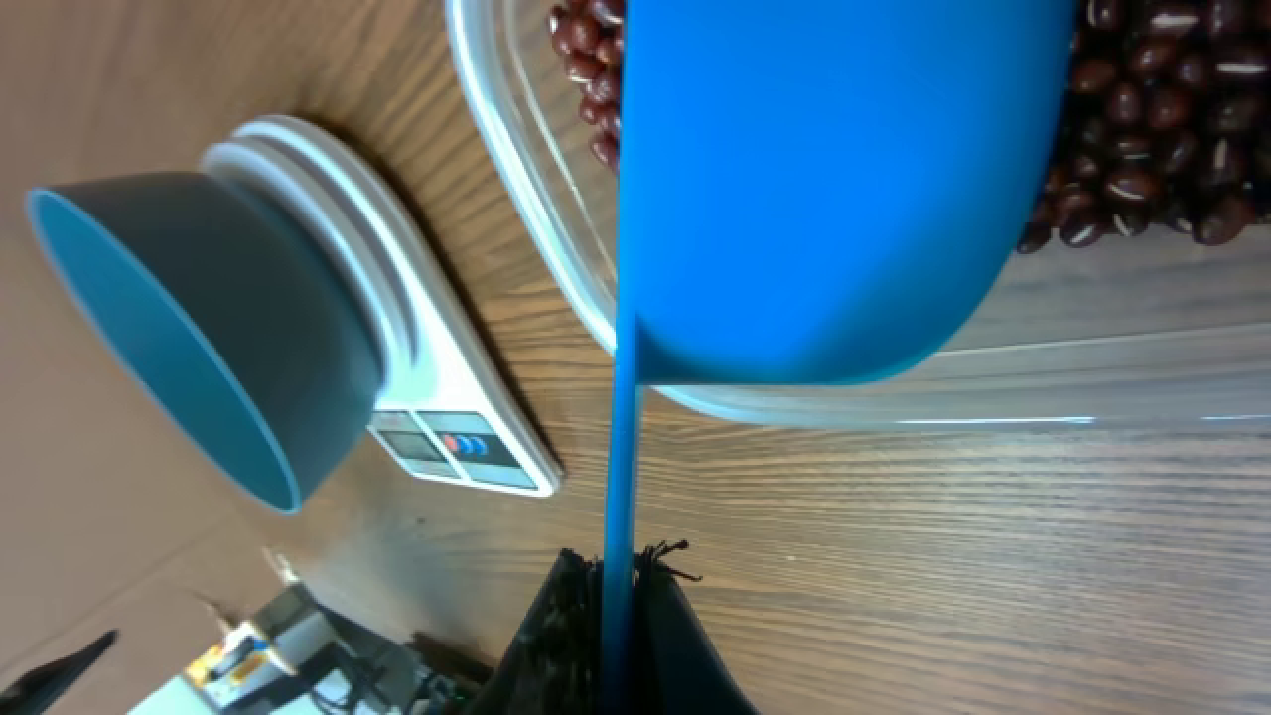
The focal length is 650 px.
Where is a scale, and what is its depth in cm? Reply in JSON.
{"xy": [451, 428], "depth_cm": 34.4}
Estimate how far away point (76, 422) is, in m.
0.883
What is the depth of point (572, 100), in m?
0.135
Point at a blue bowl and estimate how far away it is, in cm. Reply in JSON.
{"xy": [201, 279], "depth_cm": 22.7}
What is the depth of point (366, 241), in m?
0.275
